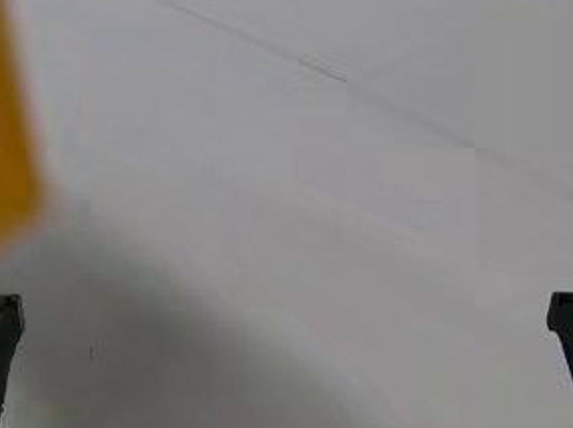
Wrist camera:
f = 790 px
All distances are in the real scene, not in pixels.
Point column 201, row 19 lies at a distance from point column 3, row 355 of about 435mm.
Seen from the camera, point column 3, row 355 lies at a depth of 90mm.
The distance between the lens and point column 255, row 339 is 289mm.
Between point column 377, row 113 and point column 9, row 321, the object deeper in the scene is point column 377, row 113.
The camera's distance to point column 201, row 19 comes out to 502mm.
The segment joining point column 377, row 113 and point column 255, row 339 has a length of 165mm.
